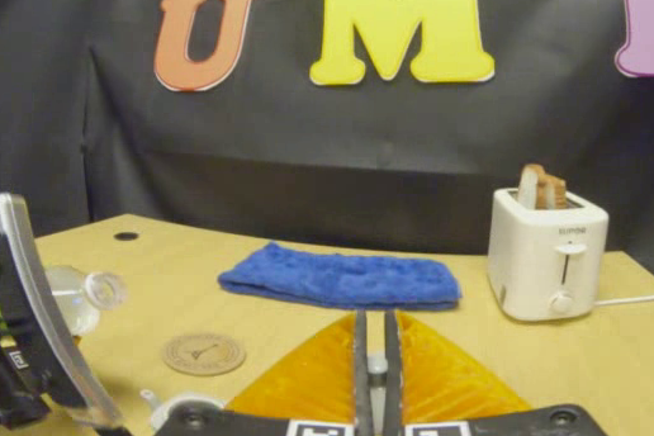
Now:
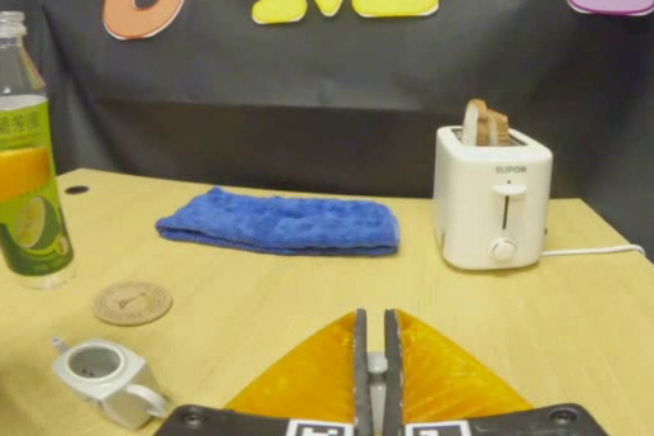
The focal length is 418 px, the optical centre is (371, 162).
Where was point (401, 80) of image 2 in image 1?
[458, 143]
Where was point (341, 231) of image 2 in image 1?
[405, 288]
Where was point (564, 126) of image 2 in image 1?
[611, 183]
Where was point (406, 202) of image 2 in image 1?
[463, 258]
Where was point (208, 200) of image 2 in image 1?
[267, 256]
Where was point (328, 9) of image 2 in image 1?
[387, 73]
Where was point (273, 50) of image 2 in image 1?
[331, 110]
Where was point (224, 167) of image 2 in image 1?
[279, 222]
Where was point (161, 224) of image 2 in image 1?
[224, 278]
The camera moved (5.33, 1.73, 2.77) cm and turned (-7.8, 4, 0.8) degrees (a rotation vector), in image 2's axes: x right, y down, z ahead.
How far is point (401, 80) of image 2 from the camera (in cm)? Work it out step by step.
Match in image 1: (458, 143)
Lens distortion: too large to triangulate
Depth ≈ 71.1 cm
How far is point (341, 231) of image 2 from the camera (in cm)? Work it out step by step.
Match in image 1: (405, 288)
Lens distortion: too large to triangulate
Depth ≈ 57.7 cm
